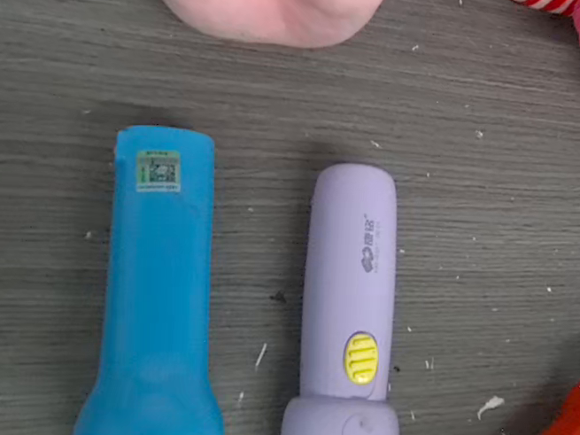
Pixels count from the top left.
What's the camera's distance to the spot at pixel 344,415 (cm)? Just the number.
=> 20.9
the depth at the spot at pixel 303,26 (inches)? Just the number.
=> 9.1
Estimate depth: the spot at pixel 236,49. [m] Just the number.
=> 0.271
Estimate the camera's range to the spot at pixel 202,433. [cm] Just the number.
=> 19.5
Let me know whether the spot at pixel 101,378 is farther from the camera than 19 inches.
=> No.
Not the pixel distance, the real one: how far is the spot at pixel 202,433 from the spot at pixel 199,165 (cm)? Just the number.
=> 8.9
